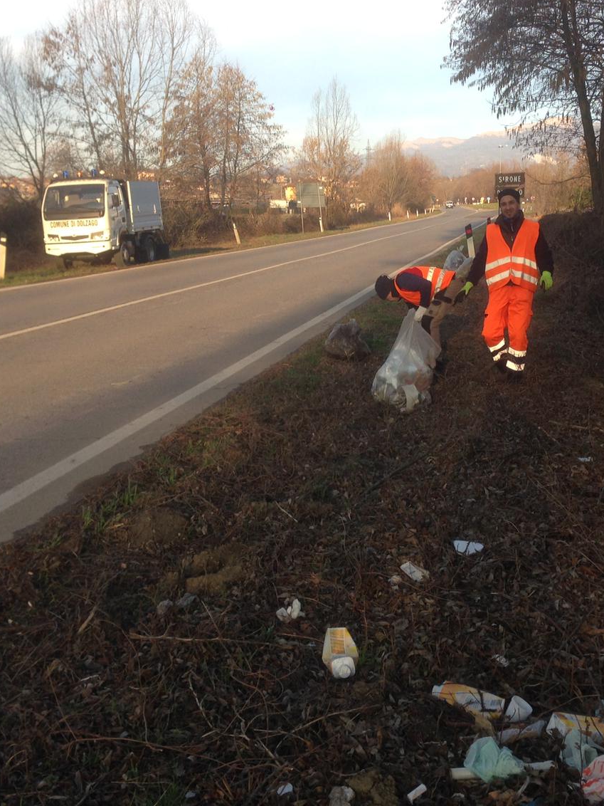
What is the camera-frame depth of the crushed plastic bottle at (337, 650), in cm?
312.1
